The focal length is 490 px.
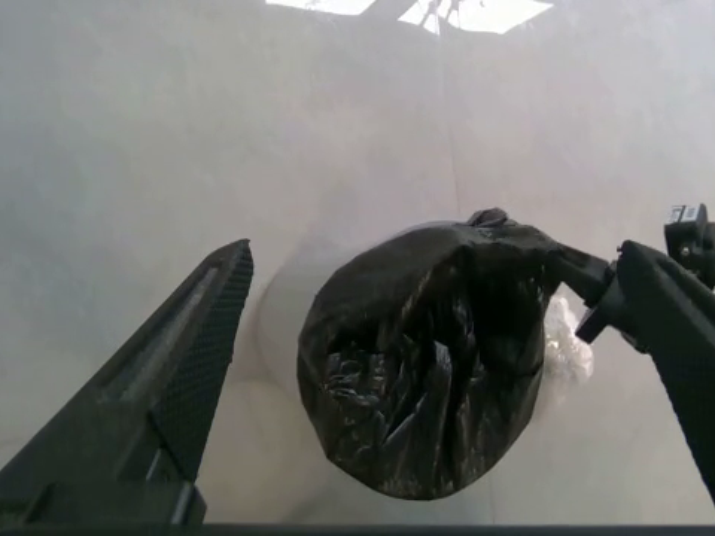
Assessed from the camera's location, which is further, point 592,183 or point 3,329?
point 592,183

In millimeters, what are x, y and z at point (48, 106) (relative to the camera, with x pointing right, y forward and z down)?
(-309, 512, -163)

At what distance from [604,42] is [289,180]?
65.7 cm

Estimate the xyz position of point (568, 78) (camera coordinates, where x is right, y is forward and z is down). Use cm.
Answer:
(36.7, 81.1, -33.1)

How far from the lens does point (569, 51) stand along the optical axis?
810 millimetres

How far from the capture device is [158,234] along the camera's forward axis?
558 millimetres

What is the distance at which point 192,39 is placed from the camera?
0.56 m

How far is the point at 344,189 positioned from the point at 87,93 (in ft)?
0.98

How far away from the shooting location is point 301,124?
0.62 meters

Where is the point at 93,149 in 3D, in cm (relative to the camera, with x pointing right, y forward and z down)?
(-27.5, 52.9, -12.4)

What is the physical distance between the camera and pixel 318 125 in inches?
24.57

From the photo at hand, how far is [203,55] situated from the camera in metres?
0.57

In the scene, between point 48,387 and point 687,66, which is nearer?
point 48,387

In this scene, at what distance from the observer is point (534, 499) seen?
822 millimetres

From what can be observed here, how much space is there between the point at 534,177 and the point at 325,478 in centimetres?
56.4

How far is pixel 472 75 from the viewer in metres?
0.72

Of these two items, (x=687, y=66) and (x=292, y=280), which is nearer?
(x=292, y=280)

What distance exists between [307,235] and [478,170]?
294mm

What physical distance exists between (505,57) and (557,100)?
12.9cm

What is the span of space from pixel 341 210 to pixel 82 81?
313 millimetres

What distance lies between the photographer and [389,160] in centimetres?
66.9
